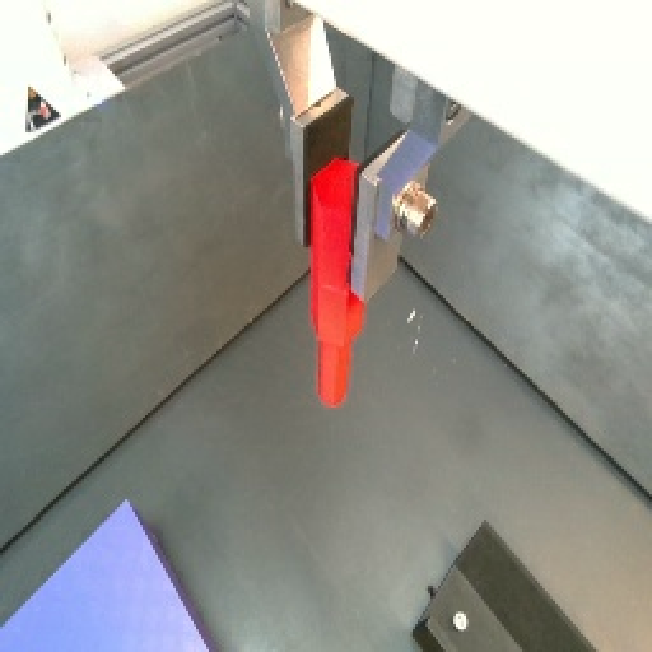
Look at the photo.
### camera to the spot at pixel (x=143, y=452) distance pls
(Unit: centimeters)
About 38.3 centimeters.

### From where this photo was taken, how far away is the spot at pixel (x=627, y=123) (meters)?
Looks like 0.061 meters.

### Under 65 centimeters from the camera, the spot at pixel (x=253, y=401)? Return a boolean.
true

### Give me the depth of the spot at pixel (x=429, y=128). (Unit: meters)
That's 0.109 meters.

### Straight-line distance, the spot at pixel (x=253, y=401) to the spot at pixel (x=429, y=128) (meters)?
Approximately 0.331 meters.

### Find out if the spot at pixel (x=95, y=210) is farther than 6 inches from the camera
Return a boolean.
true

